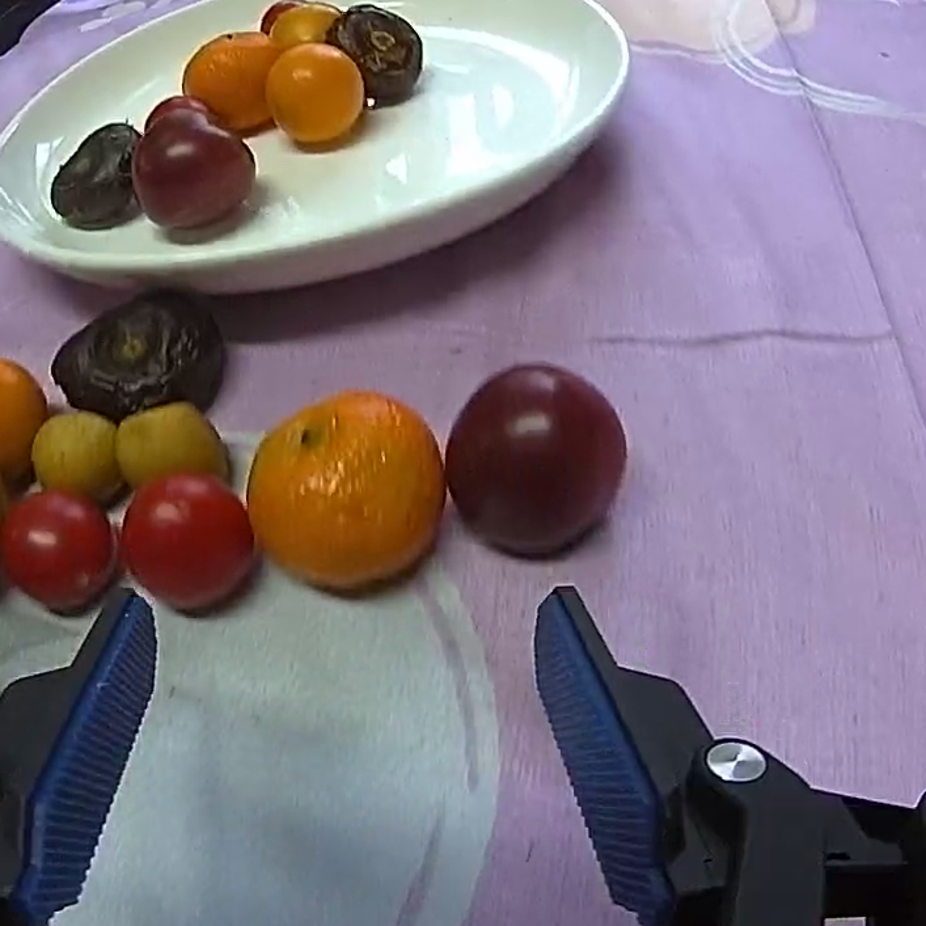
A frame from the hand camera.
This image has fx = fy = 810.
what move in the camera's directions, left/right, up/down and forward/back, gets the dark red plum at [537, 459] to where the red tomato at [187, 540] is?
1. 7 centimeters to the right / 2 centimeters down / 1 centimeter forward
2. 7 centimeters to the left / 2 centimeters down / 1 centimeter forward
2. 7 centimeters to the left / 2 centimeters down / 1 centimeter forward
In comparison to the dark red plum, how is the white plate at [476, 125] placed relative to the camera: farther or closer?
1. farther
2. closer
1. farther
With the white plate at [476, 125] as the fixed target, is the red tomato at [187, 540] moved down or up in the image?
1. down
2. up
2. up
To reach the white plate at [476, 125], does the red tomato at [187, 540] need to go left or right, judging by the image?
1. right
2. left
1. right
